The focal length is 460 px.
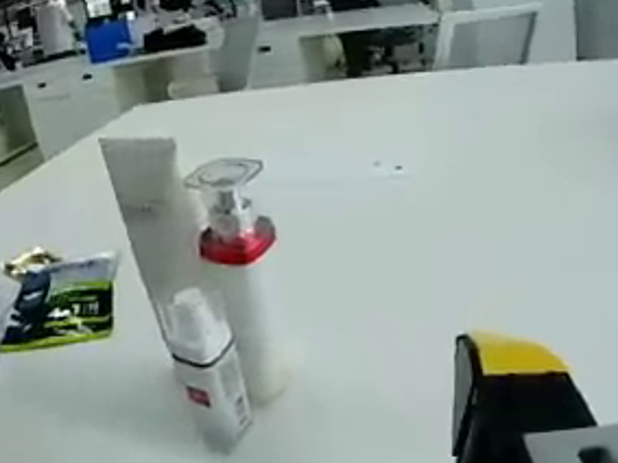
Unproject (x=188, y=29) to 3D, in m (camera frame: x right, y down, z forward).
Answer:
(-0.702, -1.219, 2.534)

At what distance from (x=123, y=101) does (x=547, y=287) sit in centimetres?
278.4

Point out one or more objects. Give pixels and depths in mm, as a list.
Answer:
- upright tube (153, 215): 268 mm

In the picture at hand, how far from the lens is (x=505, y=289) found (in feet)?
1.253

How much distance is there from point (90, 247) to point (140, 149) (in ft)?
1.095

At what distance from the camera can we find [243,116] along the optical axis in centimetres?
97.2

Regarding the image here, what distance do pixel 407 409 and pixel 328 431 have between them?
0.053m

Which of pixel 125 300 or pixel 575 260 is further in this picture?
pixel 125 300

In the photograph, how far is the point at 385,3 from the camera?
3.663 meters

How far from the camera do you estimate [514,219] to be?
18.57 inches

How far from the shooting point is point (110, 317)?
402 mm

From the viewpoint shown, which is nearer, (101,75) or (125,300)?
(125,300)

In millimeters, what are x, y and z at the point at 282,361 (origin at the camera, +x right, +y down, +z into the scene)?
(-15, 90, 311)

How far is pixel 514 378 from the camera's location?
0.288ft

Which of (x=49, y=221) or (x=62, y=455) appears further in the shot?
(x=49, y=221)

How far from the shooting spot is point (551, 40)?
249.6 centimetres

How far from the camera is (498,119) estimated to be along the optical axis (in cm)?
74.2

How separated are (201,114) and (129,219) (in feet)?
2.682
